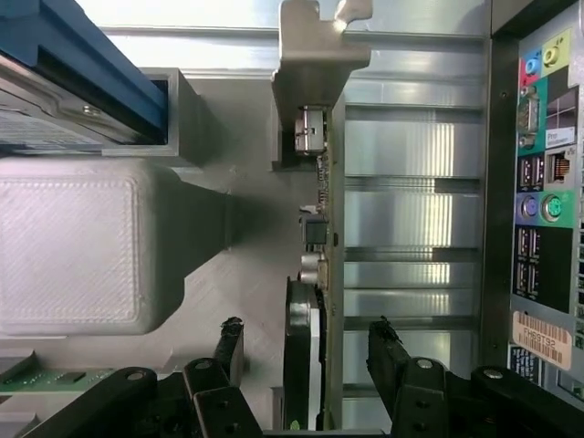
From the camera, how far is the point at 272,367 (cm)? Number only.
20
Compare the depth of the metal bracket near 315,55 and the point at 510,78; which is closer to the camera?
metal bracket near 315,55
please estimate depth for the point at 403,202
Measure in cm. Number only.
20
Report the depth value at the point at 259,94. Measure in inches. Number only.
8
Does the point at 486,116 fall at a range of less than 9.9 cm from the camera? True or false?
false
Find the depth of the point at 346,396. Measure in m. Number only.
0.21
